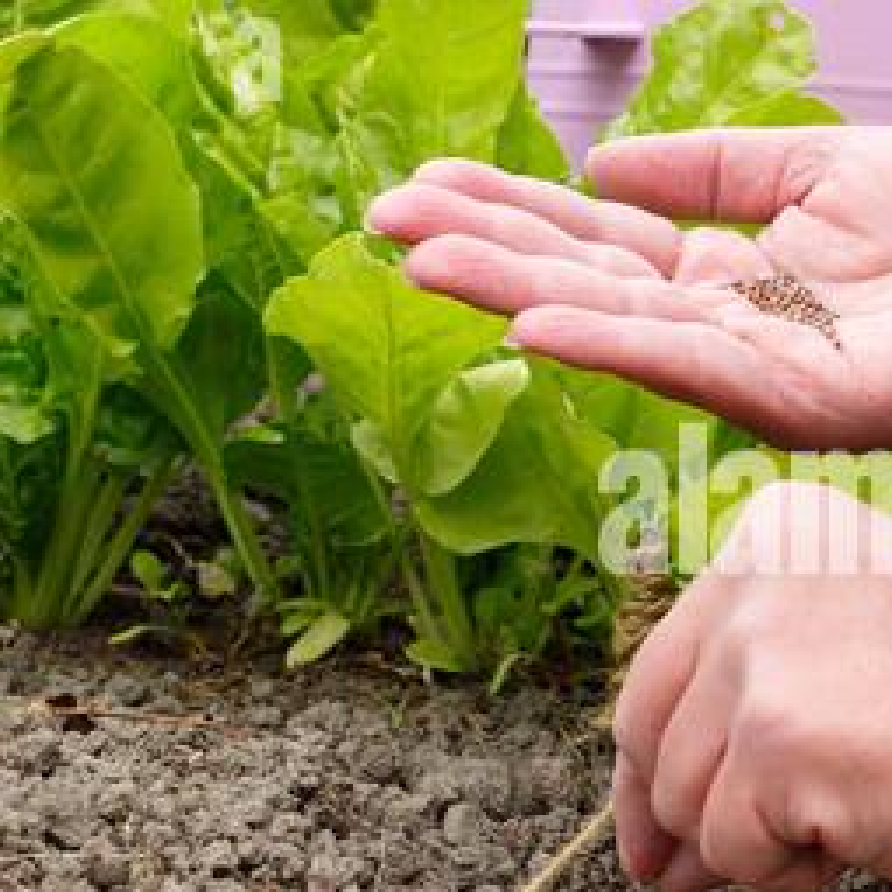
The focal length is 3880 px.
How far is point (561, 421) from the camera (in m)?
0.865
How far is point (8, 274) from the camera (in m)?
0.929
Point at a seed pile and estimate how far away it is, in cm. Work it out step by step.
Pixel: (792, 306)
Opposite edges: (736, 285), (841, 341)
Apparent size = sqrt((841 - 736)^2 + (341 - 285)^2) = 119 px
Physical size ≈ 2.5 cm
Depth = focal length * physical size / apparent size = 3880 * 2.5 / 119 = 81.5 cm
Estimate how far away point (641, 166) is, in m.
0.852
